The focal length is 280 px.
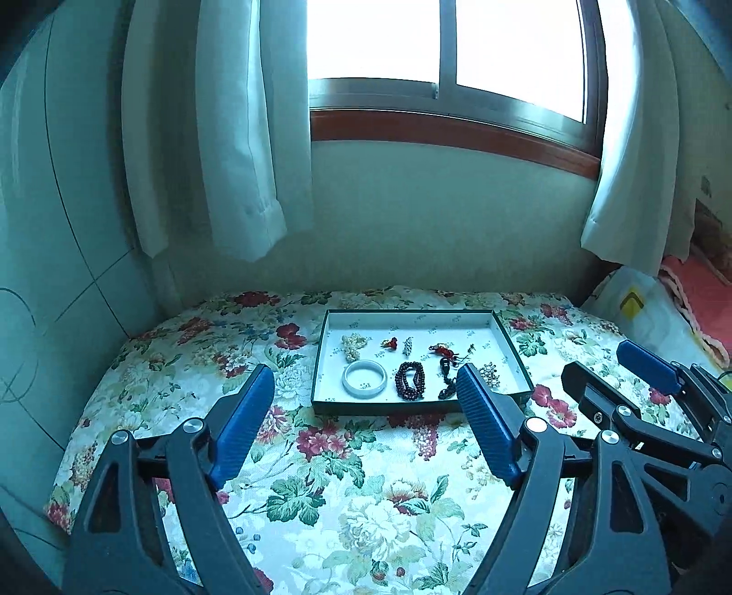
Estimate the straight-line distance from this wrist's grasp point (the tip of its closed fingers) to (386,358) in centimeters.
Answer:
35.0

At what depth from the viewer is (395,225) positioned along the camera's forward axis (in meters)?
0.66

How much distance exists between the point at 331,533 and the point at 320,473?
0.08 meters

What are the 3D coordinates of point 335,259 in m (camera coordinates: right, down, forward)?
(-0.075, -0.090, 0.702)

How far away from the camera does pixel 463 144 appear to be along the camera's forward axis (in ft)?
1.82

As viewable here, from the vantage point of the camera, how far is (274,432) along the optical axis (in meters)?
0.34

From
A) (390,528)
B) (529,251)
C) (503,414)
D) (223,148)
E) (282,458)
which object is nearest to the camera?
(503,414)

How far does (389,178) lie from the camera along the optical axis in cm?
60.3

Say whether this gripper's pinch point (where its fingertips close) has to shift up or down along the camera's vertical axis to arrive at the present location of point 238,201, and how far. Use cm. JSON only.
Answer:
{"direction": "up", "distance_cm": 18.8}

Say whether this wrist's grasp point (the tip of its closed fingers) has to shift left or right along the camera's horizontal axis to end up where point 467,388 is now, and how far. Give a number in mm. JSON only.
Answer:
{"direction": "right", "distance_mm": 44}

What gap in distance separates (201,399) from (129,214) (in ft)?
1.81

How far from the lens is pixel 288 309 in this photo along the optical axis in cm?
62.0

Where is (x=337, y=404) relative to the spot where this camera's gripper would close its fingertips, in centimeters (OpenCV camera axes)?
(-3.7, 10.9, 22.3)

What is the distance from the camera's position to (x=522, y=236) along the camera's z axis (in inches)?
26.95

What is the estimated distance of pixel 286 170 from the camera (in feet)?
1.59

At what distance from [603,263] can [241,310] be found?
1094 mm

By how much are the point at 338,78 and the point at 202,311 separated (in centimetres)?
68.4

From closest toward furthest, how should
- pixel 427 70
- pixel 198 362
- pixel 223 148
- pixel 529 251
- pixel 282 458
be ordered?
pixel 282 458
pixel 223 148
pixel 198 362
pixel 427 70
pixel 529 251

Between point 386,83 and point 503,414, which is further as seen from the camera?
point 386,83

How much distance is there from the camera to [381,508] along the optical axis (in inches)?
10.17

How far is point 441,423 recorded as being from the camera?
1.184 feet

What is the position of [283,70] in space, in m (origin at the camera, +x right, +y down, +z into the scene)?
(-0.149, -0.409, 0.374)

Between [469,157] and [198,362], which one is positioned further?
[469,157]

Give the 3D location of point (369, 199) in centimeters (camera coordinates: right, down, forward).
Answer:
(1.0, -22.2, 62.8)

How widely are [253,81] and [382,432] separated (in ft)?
1.91

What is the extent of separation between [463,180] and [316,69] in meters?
0.48
